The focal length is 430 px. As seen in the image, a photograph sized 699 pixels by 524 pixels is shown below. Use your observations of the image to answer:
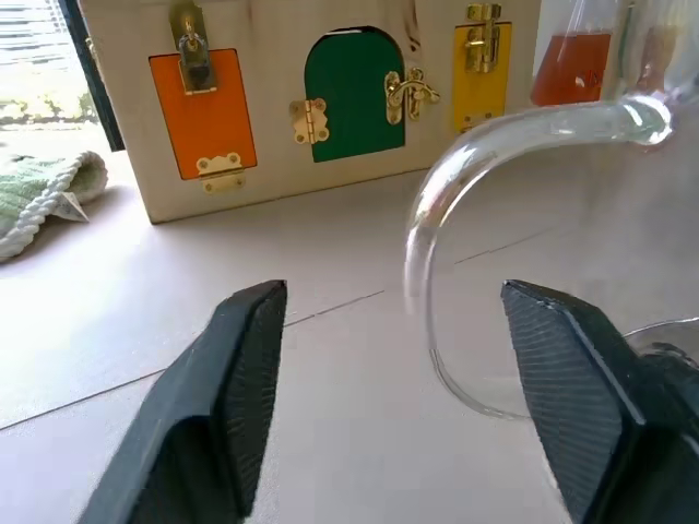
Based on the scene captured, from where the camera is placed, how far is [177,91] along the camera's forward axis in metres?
0.242

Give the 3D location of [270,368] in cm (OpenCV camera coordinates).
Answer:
(-1.6, 2.1, 8.6)

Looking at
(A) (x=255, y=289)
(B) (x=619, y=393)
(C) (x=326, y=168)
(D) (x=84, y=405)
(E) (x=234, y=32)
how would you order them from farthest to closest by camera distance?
(C) (x=326, y=168) > (E) (x=234, y=32) > (D) (x=84, y=405) > (A) (x=255, y=289) > (B) (x=619, y=393)

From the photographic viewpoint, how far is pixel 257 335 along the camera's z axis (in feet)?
0.253

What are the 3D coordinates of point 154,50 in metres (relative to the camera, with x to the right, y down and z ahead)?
(-0.106, -0.116, 0.229)

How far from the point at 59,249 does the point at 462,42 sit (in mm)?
289

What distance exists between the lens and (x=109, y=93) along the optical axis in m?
0.233

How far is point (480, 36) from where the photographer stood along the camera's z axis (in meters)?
0.292

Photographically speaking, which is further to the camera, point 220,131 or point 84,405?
point 220,131

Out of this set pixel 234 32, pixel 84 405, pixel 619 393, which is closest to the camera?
pixel 619 393

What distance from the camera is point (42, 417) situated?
143mm

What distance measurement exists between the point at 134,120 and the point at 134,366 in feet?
0.496

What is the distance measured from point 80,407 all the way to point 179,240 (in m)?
0.123

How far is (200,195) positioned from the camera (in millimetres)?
275

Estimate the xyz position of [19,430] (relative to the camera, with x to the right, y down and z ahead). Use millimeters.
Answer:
(-109, 54, 139)

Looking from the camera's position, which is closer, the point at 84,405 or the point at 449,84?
the point at 84,405

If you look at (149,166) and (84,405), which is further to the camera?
(149,166)

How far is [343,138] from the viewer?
29.0 centimetres

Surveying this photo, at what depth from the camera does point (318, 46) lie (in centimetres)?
25.6

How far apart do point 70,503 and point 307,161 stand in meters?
0.225

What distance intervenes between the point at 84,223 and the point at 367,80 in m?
0.210

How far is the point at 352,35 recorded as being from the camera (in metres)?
0.260
